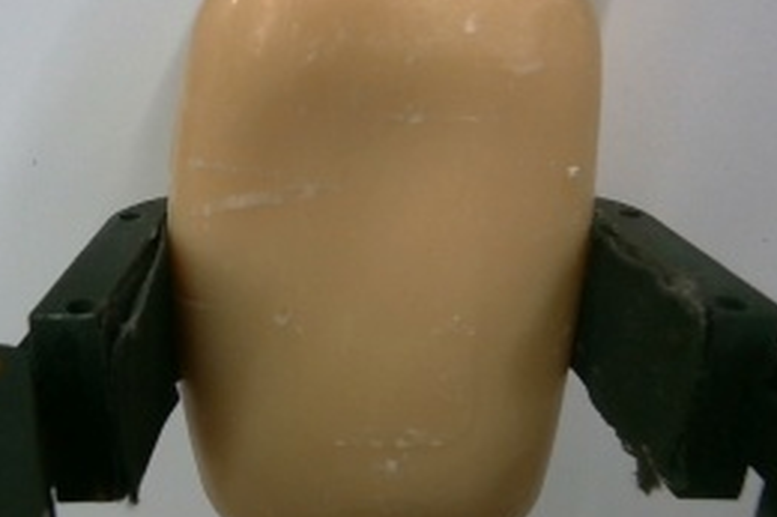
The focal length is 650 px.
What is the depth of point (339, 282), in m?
0.080
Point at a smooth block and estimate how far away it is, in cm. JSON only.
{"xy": [384, 162], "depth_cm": 7.8}
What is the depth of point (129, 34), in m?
0.233
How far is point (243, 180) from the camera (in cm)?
8.0
